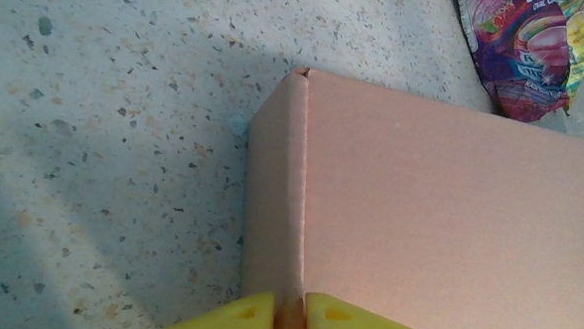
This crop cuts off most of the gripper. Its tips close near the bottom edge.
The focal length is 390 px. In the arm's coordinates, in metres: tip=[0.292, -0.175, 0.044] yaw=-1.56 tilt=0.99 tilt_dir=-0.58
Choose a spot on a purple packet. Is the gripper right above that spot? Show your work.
Purple packet: at (526, 30)
Going straight down, the gripper lands at: (289, 315)
Gap right in the picture: about 0.236 m
Gap up in the picture: about 0.197 m
Picture right, in the arm's axes = (cos(yaw), sin(yaw)) = (cos(-1.56), sin(-1.56)) = (0.011, -1.000)
Picture up, in the arm's axes = (-sin(yaw), cos(yaw)) = (1.000, 0.011)
Move = gap right * picture right + gap up * picture up = 0.236 * (0.011, -1.000) + 0.197 * (1.000, 0.011) = (0.200, -0.234) m
Target = tip + move = (0.292, -0.175) + (0.200, -0.234) = (0.492, -0.409) m
Distance to move = sqrt(0.200^2 + (-0.234)^2) = 0.308 m
Lined up (within 0.02 m)? 0.308 >= 0.02, so no
